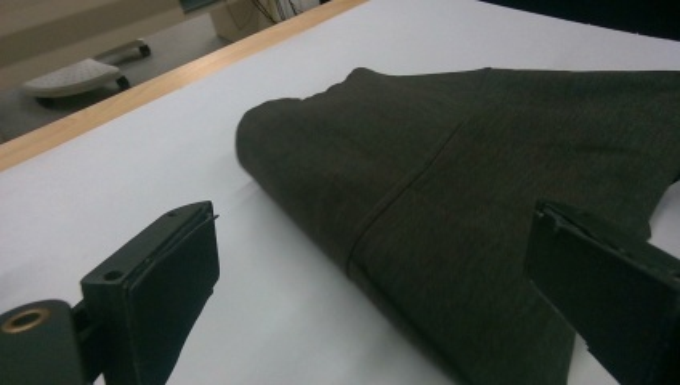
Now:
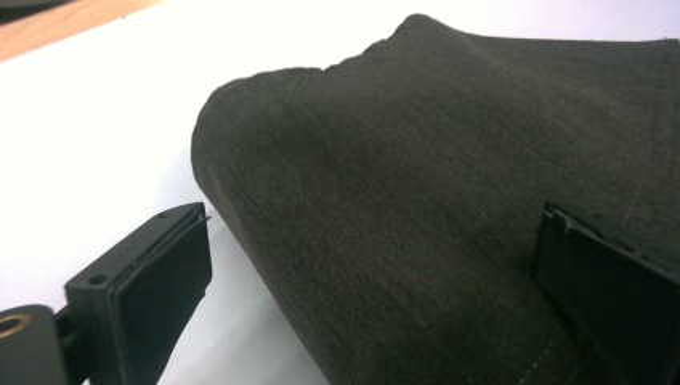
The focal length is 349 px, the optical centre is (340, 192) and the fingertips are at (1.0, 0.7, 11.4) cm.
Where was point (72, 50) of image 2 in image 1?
[151, 108]
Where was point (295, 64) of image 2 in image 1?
[286, 96]
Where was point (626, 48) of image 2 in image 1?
[465, 74]
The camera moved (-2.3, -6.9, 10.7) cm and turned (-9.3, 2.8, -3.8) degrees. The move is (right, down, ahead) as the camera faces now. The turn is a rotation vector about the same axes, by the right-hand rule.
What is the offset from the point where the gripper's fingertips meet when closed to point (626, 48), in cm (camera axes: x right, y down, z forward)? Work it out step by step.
Match in image 1: (465, 74)
Lens distortion: small
With the camera's turn undone = (465, 74) rotated by (9.3, -2.8, 3.8) degrees = (464, 18)
Disparity in x = 464 - 626 = -162 px
Pixels from centre = 464 - 340 = 124 px
Depth = (focal length × move right - pixels from centre × move ahead) / disparity = (349 × (-2.3) - 124 × 10.7) / (-162) = (-802.7 - 1326.8) / (-162) = -2129.5 / (-162) = 13.1 cm
Right of the camera ≈ 10.9 cm
Down from the camera ≈ -5.5 cm
Offset = (right, down, depth) - fingertips = (10.9, -5.5, 13.1) - (1.0, 0.7, 11.4) = (9.9, -6.2, 1.7) cm
Is that point where the fingertips would close? no
